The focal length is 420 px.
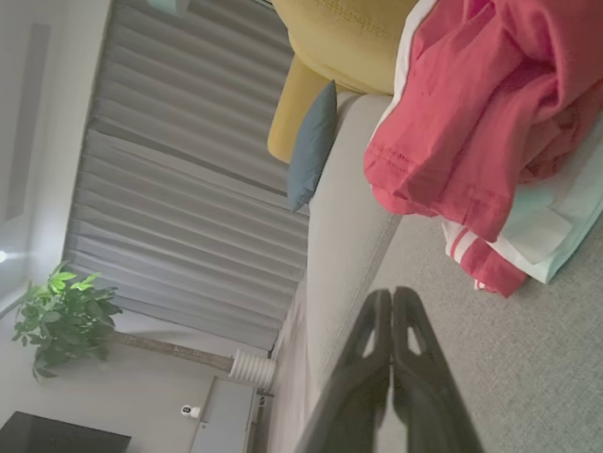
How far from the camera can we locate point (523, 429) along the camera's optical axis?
16.2 centimetres

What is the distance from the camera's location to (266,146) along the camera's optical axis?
13.011 ft

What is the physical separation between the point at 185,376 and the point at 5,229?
6.225ft

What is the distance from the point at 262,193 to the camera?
407.0 cm

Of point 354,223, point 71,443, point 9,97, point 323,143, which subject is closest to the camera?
point 354,223

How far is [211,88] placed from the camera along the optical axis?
3851mm

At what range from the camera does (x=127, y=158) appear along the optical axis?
4.040 m

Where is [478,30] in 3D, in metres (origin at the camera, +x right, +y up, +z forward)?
(0.082, 0.092, 0.193)

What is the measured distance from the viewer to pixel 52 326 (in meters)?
3.443

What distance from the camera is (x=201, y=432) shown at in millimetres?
2821

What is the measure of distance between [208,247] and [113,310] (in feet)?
3.218

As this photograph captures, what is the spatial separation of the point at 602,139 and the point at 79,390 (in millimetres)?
3814

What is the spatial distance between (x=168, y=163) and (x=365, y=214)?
11.704 feet

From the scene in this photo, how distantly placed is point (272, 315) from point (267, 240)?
2.700 feet

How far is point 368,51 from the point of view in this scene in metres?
0.587

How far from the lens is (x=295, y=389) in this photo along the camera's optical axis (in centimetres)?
262.3

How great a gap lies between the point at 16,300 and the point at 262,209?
2294 mm

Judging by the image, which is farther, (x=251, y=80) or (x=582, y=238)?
(x=251, y=80)

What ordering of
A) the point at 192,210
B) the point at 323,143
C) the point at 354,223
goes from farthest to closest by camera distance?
the point at 192,210
the point at 323,143
the point at 354,223

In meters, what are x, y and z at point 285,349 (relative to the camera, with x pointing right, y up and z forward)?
(-0.140, -1.055, 3.616)

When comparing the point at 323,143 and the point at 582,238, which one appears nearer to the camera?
the point at 582,238

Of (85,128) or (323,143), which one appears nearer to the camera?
(323,143)

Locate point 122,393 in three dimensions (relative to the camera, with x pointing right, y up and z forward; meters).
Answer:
(-1.345, -1.277, 3.394)
